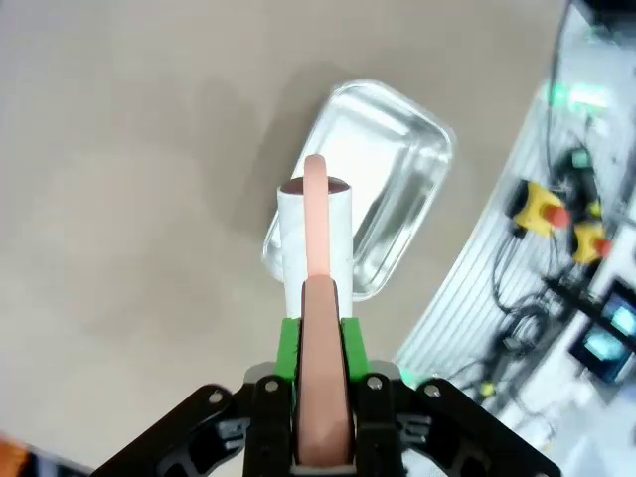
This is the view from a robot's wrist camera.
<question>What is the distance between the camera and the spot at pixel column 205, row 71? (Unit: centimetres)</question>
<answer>28.3</answer>
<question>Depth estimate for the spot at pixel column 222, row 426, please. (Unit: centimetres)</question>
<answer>9.7</answer>
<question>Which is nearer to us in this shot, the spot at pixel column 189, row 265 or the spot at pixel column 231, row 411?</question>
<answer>spot at pixel column 231, row 411</answer>
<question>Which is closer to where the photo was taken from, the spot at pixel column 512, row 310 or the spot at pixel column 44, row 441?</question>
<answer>spot at pixel column 44, row 441</answer>
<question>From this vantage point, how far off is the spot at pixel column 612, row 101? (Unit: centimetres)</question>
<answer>45.0</answer>
